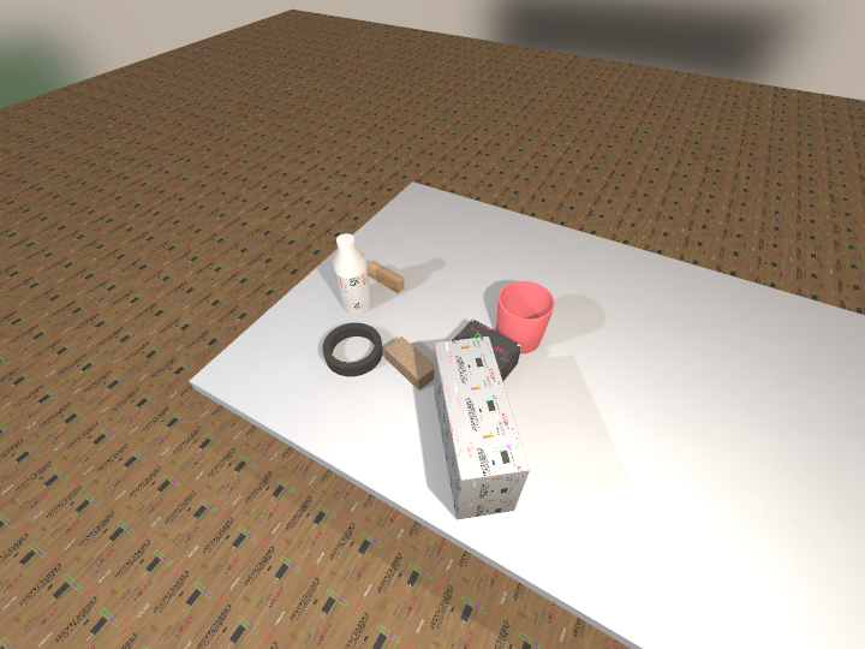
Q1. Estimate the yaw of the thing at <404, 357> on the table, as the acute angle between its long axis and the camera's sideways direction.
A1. 47°

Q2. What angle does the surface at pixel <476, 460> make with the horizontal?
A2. 0°

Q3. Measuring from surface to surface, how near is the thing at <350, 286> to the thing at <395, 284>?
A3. 4.1 cm

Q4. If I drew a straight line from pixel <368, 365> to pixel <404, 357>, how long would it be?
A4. 6.3 cm

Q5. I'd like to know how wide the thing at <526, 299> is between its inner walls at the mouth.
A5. 8.6 cm

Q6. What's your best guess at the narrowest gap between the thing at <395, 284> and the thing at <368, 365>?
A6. 11.3 cm

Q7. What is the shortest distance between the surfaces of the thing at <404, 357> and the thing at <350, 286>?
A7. 11.4 cm

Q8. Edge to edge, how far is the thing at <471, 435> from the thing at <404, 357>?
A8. 2.1 cm

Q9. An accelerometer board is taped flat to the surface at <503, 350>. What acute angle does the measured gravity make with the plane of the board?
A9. 90°

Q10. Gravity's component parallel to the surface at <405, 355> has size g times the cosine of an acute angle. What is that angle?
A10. 90°

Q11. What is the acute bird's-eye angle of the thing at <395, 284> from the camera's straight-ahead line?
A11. 50°

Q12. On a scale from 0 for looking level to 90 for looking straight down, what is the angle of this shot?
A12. 48°

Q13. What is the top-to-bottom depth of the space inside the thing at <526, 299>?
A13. 8.7 cm

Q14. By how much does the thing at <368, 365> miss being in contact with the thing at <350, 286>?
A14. 4.2 cm

